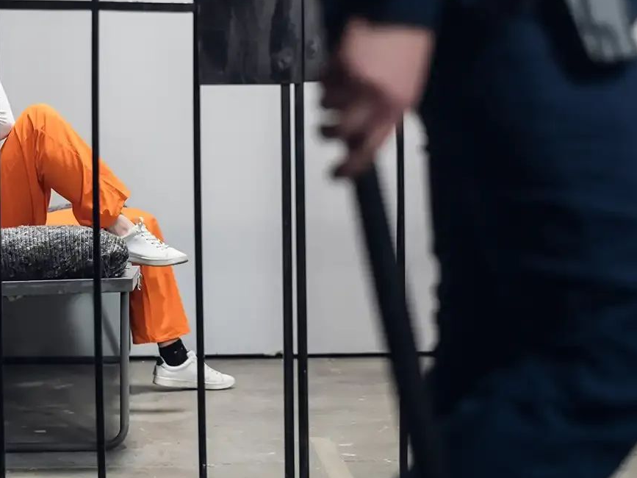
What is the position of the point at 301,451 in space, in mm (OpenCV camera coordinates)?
(-34, 418, 2000)

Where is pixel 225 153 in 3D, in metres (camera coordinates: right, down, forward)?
(-0.35, -0.32, 3.72)

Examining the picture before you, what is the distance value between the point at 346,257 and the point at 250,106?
665 millimetres

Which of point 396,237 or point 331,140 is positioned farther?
point 396,237

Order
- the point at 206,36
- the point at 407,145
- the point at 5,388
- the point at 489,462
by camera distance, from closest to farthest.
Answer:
the point at 489,462 < the point at 206,36 < the point at 5,388 < the point at 407,145

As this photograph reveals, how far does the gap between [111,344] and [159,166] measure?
675 mm

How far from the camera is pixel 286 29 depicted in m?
1.89

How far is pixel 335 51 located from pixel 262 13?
1201 millimetres

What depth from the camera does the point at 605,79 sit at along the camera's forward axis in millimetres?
740

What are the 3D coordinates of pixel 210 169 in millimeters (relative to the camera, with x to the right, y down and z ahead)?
(-403, -259, 3714)

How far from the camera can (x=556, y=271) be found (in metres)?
0.72

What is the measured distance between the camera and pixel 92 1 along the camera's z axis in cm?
191

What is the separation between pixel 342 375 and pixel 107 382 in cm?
80

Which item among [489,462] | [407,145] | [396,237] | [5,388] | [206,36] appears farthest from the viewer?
[407,145]

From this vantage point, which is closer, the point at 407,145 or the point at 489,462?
the point at 489,462

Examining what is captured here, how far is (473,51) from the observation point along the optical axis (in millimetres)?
762

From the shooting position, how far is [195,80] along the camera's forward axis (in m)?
1.91

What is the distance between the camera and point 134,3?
1952 mm

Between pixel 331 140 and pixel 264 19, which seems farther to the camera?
pixel 264 19

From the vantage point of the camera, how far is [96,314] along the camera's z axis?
2111 millimetres

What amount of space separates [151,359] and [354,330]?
30.2 inches

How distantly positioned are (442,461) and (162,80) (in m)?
3.09

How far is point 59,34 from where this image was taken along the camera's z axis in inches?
141
